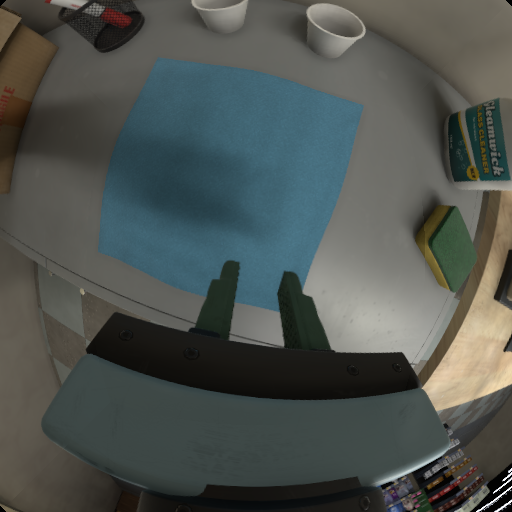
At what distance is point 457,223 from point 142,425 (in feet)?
0.97

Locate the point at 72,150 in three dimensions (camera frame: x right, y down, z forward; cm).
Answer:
(-23.2, -13.3, 17.8)

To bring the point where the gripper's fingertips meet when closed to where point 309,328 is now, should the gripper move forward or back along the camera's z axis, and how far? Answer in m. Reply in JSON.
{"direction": "back", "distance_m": 0.058}

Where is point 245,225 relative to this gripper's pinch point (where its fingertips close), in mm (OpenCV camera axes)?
(-12, -44, 49)

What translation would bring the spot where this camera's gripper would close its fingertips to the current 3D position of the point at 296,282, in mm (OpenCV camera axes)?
(23, 1, -17)

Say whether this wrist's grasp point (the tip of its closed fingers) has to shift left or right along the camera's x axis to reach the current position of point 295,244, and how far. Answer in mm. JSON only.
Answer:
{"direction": "right", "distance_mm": 36}

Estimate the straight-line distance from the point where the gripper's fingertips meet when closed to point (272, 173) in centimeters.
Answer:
10.1

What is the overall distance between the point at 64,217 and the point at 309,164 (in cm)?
30.0

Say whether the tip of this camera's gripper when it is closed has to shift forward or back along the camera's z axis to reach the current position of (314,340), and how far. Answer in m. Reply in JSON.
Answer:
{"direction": "back", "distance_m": 0.065}

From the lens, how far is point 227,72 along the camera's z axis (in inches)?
6.46

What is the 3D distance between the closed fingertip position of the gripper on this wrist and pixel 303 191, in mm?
97

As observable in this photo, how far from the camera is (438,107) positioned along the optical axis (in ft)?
0.54

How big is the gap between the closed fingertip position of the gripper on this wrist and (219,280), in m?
0.04

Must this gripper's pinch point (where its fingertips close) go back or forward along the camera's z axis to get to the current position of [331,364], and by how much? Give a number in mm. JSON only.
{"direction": "back", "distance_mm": 92}

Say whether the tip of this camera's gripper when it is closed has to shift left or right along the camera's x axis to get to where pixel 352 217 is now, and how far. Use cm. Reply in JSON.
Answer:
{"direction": "right", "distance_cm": 9.5}

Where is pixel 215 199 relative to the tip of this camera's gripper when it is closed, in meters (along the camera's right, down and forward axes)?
(-0.040, -0.069, 0.043)

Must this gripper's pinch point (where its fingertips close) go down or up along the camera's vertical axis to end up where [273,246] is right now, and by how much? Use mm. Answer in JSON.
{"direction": "up", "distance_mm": 25}

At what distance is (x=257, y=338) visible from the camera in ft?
0.75

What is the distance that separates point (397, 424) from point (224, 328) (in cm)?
7.3

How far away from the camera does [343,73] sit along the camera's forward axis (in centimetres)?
16.3
